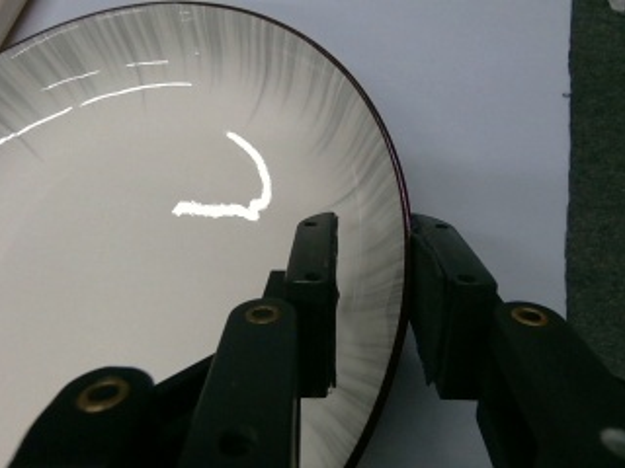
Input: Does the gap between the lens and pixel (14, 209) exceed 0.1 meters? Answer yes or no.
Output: Yes.
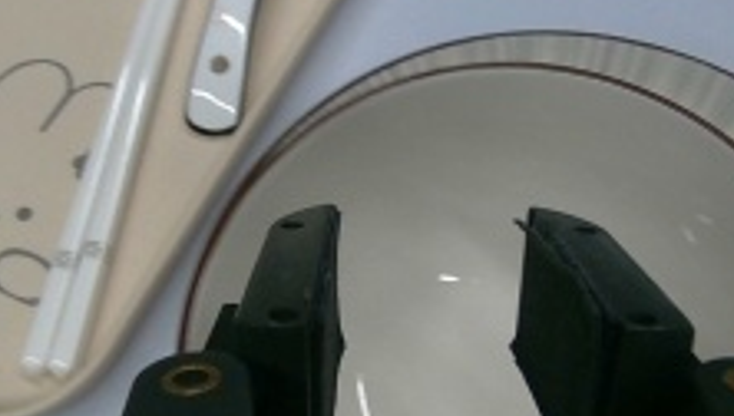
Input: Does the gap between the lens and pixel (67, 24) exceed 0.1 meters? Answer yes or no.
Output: Yes.
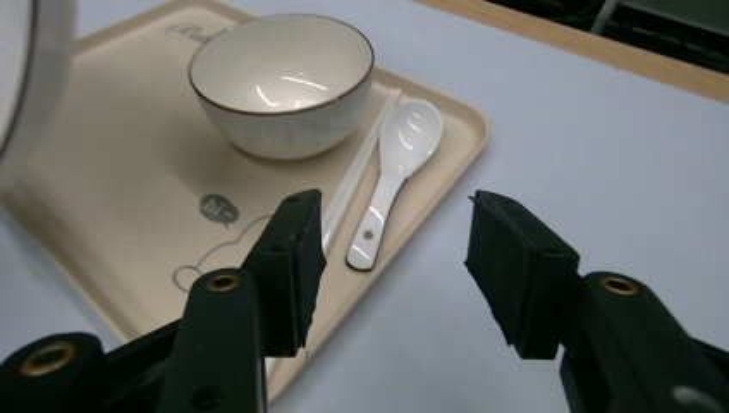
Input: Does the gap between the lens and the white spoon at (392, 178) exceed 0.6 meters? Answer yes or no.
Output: No.
